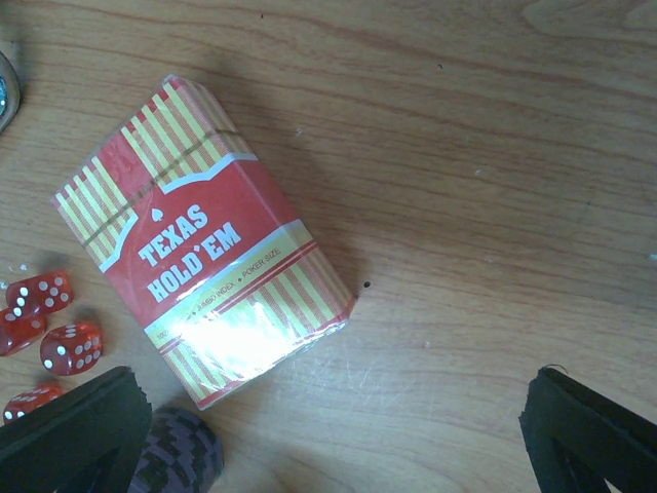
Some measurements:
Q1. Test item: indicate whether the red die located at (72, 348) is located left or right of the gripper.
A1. Left

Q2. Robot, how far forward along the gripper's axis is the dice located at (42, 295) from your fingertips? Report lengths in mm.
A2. 58 mm

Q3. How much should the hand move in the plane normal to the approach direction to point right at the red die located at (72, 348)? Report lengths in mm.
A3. Left 102 mm, down 32 mm

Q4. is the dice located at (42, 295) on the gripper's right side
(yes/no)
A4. No

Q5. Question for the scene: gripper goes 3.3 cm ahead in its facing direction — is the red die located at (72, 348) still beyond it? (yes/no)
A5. Yes

